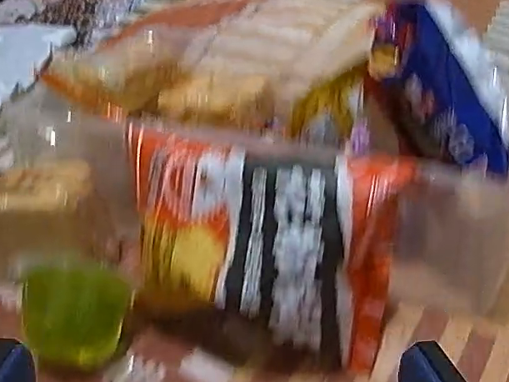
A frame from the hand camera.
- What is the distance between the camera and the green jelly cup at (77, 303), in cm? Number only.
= 20.5
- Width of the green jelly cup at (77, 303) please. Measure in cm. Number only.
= 4.4
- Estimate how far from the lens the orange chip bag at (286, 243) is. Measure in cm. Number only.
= 17.9
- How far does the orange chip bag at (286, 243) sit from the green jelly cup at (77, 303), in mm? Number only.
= 89
